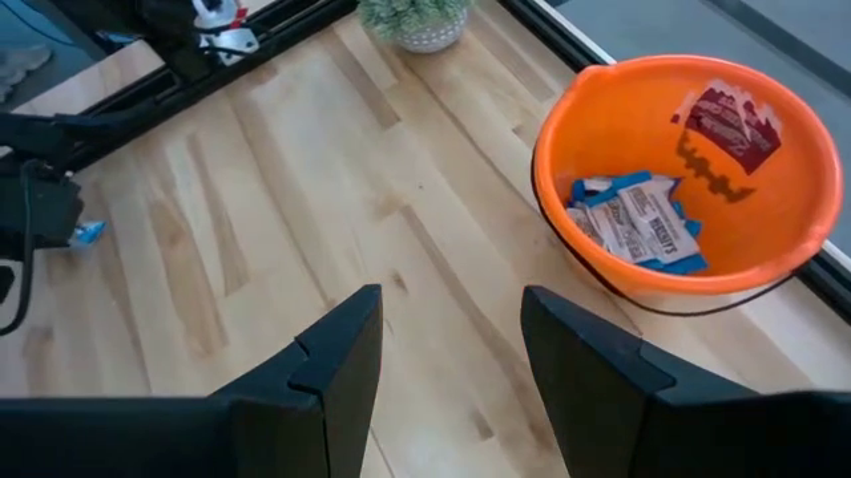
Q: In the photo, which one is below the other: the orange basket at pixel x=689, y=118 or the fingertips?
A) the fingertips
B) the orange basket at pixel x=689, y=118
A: A
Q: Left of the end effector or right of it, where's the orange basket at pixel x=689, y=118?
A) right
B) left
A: A
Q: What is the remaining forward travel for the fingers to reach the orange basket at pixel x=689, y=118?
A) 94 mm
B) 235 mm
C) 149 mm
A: B
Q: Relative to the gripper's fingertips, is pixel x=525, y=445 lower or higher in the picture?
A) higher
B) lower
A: B
